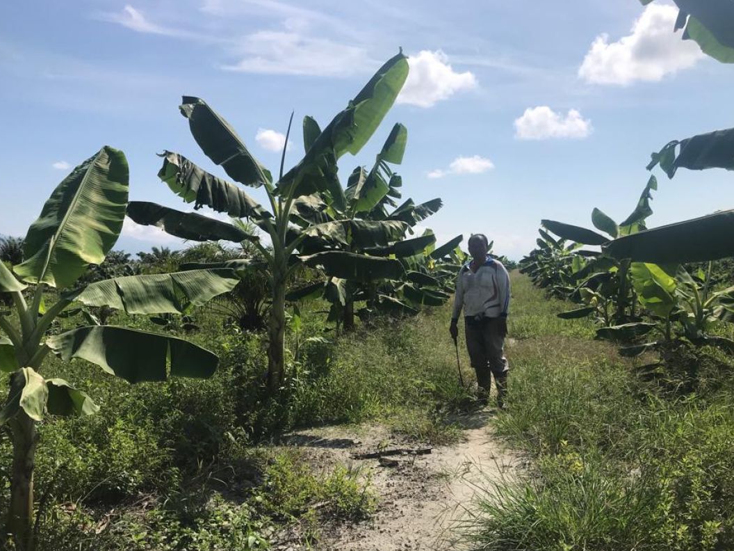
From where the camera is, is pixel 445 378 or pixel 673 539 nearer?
pixel 673 539

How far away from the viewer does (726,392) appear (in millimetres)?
5111

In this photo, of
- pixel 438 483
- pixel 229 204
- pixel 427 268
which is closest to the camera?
pixel 438 483

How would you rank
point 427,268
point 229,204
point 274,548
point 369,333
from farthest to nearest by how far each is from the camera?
point 427,268 > point 369,333 > point 229,204 > point 274,548

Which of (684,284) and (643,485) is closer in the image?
(643,485)

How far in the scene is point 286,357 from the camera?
7048mm

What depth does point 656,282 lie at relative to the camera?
669 centimetres

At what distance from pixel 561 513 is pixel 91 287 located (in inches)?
134

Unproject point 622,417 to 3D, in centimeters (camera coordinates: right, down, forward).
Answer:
(230, 128, 480)

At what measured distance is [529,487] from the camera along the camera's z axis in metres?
3.62

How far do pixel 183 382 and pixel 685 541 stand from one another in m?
4.49

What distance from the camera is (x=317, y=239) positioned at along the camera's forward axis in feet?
25.7

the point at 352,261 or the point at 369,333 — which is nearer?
the point at 352,261

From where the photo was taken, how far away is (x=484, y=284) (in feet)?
22.0

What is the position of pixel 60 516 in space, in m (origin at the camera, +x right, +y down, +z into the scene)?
(-2.03, 1.60, 3.65)

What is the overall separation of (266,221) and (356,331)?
5097mm

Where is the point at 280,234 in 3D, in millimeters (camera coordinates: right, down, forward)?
(-1025, -491, 6459)

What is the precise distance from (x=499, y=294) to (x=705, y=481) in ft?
11.3

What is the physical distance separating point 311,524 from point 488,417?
9.71 ft

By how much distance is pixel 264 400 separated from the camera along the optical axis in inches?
250

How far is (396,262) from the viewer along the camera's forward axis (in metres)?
6.70

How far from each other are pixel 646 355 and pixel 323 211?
553 cm

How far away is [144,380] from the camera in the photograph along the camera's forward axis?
3706 mm
